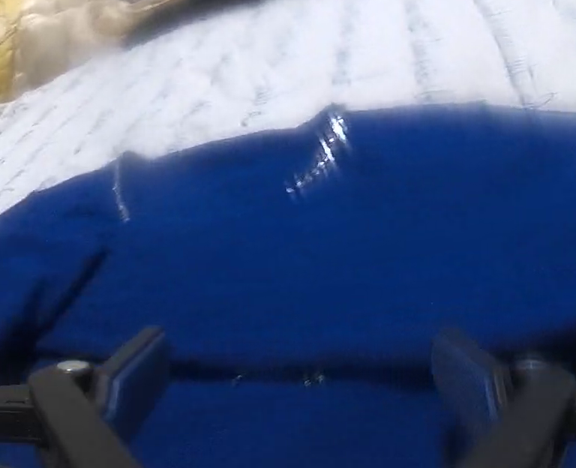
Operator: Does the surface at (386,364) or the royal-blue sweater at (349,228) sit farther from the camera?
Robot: the royal-blue sweater at (349,228)
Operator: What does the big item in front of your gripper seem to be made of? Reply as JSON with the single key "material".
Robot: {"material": "fabric"}
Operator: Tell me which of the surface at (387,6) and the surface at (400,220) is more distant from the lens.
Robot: the surface at (387,6)
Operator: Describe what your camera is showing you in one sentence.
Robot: Two dark gripper fingers reach in from the bottom corners over a large piece of deep blue fabric lying on a white, wrinkled surface, with something yellowish and tan in the top left corner.
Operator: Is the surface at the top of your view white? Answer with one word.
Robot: Yes
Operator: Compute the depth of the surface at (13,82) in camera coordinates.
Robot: around 823 mm
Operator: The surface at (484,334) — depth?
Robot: around 182 mm
